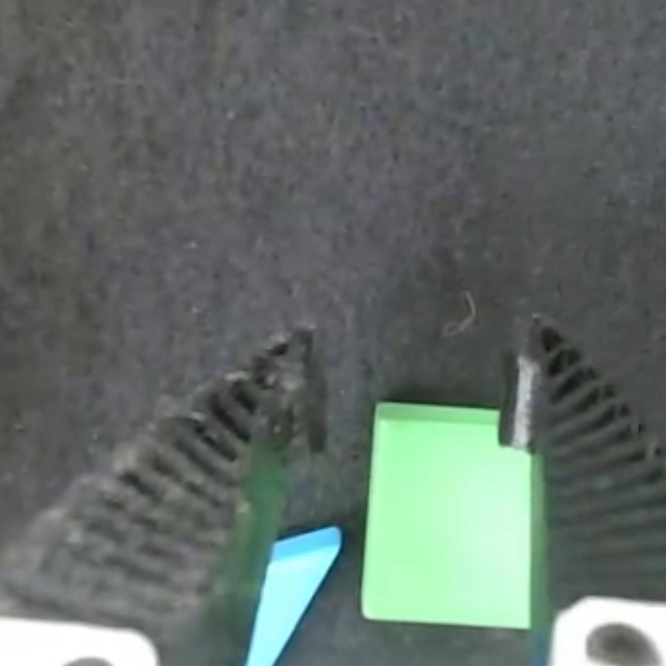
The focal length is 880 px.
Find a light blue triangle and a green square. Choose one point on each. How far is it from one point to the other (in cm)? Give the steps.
Light blue triangle: at (284, 588), depth ≈ 13.9 cm
Green square: at (450, 518), depth ≈ 13.9 cm
Offset in the image plane ≈ 2.8 cm
Depth offset = 13.9 - 13.9 = 0.0 cm
Total distance = √(offset in the image plane² + depth offset²) = √(2.8² + 0.0²) = 2.8 cm
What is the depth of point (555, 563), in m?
0.085
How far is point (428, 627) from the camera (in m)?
0.152
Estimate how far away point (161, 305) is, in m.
0.143
